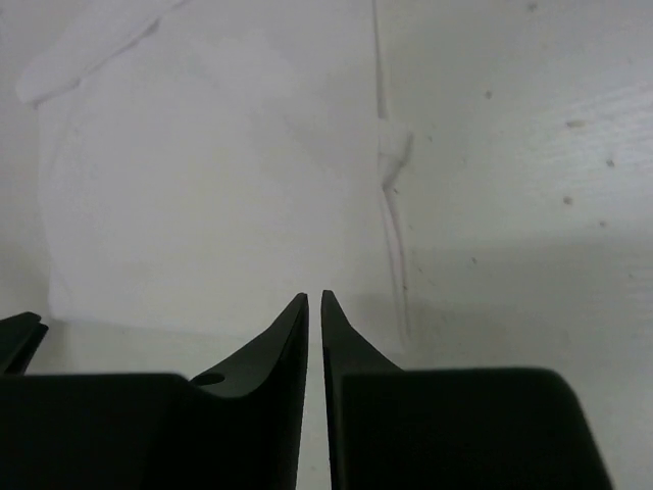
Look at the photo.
Query: Does the ray from the fingers go within 40 millimeters of the white garment at 209,181? Return a boolean.
Result: False
